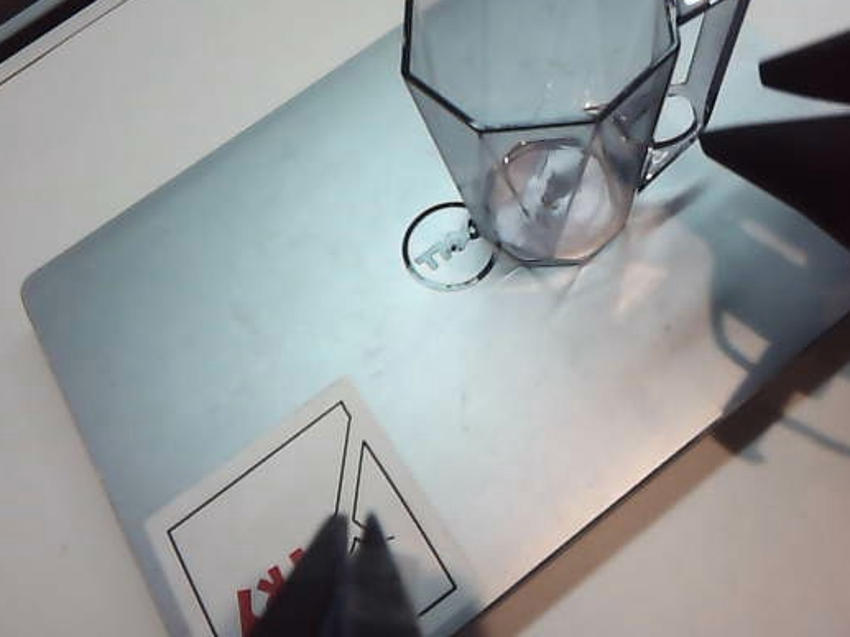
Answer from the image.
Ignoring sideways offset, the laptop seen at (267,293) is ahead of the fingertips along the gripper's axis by 7.6 in.
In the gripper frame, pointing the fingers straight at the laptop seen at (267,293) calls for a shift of 2.3 in left and 3.5 in down.
